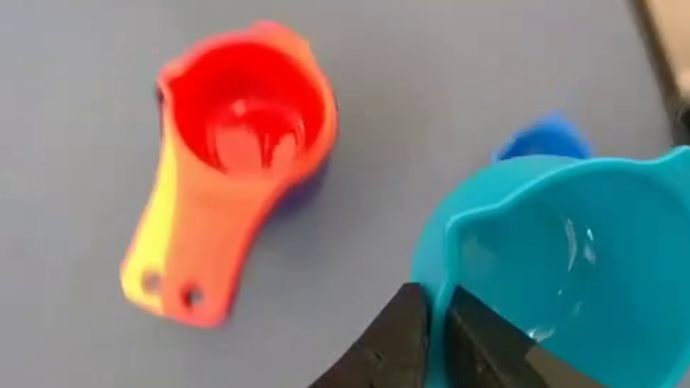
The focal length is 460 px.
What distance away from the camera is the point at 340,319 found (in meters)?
0.267

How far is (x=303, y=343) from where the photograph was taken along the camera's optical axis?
0.262m

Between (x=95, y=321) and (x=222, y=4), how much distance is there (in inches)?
8.09

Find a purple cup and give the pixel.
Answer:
(311, 188)

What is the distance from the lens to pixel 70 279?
26.0cm

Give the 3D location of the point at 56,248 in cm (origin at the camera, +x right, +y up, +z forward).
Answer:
(-15.6, -3.0, 26.2)

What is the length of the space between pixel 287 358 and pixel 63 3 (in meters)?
0.252

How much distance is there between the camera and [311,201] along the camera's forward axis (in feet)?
0.922

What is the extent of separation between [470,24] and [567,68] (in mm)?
76

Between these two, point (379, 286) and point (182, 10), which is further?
point (182, 10)

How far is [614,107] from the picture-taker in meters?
0.315

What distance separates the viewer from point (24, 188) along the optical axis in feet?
0.877

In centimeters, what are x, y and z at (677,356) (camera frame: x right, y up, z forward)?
(8.4, -4.1, 10.5)

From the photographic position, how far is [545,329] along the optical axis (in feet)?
0.435

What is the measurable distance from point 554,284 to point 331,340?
0.524 feet

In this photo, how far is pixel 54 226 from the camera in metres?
0.264

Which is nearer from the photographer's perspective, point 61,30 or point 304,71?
point 304,71

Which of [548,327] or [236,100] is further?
[236,100]
